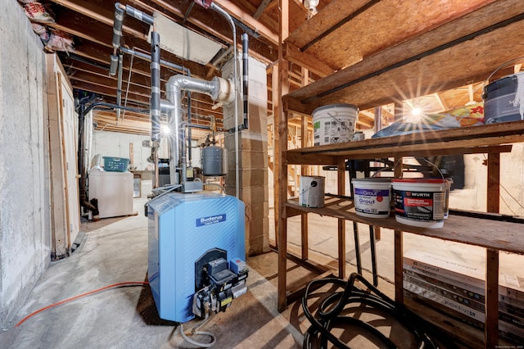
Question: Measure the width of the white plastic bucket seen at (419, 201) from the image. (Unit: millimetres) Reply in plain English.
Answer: To fit around the white plastic bucket seen at (419, 201), the fingers should spread 276mm.

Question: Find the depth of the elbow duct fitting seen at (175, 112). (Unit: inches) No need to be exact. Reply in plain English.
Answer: From where the picture was taken, the elbow duct fitting seen at (175, 112) is about 80in away.

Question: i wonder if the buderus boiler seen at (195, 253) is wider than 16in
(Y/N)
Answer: Y

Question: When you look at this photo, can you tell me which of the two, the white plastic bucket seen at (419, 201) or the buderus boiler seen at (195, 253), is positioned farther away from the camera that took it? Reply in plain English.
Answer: Comparing the white plastic bucket seen at (419, 201) with the buderus boiler seen at (195, 253), the object at greater depth is the buderus boiler.

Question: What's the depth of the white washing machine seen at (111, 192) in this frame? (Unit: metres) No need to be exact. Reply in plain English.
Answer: Relative to the camera, the white washing machine seen at (111, 192) sits at a depth of 4.06m.

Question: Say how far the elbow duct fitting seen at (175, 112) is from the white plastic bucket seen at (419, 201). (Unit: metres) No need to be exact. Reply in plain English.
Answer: A string stretched from the elbow duct fitting seen at (175, 112) to the white plastic bucket seen at (419, 201) would measure 1.95m.

